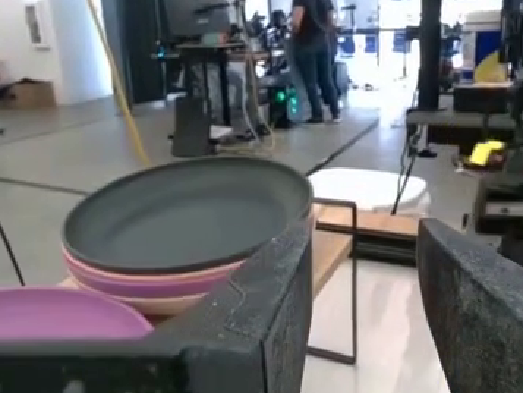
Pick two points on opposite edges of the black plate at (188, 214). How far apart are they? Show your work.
Actual size ~ 19.1 cm
Edge pixels: (65, 243), (311, 190)
Size in pixels = sqrt((311 - 65)**2 + (243 - 190)**2) = 252 px
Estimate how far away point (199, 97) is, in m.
3.966
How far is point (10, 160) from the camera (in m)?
3.945
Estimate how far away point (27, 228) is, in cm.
273.4
